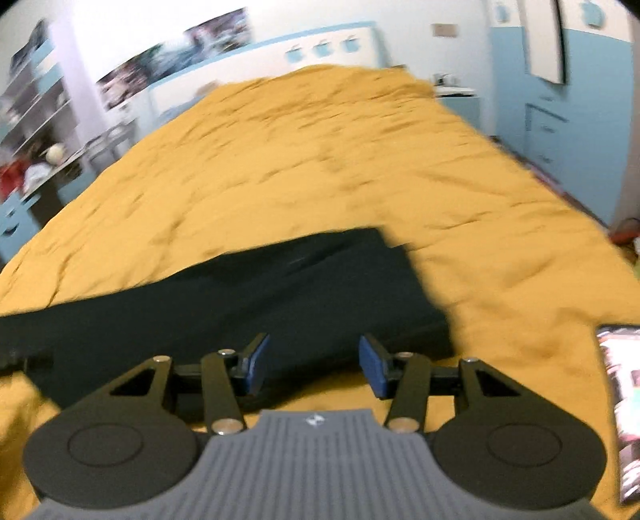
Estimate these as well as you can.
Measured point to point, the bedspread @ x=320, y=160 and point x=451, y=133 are 33.9 centimetres apart.
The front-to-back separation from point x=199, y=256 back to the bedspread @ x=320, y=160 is 16.9 centimetres.
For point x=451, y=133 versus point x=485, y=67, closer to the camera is point x=451, y=133.
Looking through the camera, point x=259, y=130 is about 96.0 centimetres away.
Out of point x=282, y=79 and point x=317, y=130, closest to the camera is point x=317, y=130.
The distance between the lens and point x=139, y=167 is 100.0 centimetres.
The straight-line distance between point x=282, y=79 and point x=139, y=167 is 78.8 centimetres.
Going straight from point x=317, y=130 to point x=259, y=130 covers 27.9 centimetres.
